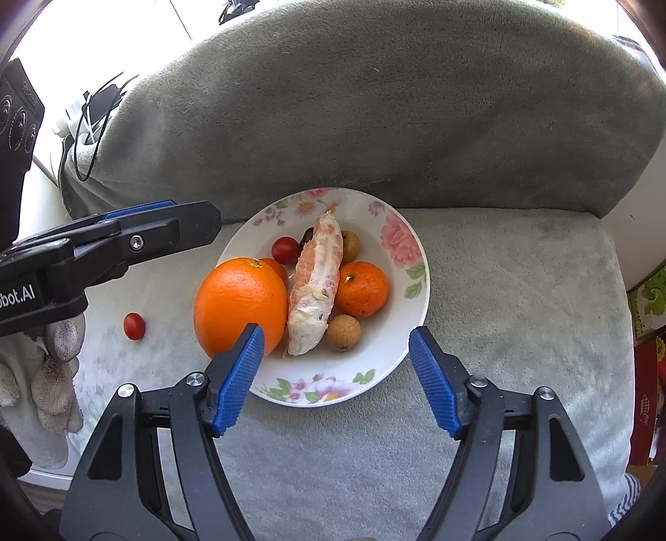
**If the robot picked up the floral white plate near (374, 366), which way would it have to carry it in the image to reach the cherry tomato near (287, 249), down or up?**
Up

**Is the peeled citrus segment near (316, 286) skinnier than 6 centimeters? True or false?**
True

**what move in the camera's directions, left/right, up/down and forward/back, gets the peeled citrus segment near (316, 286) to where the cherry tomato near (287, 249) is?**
2.9 centimeters left, 2.6 centimeters up and 5.6 centimeters forward

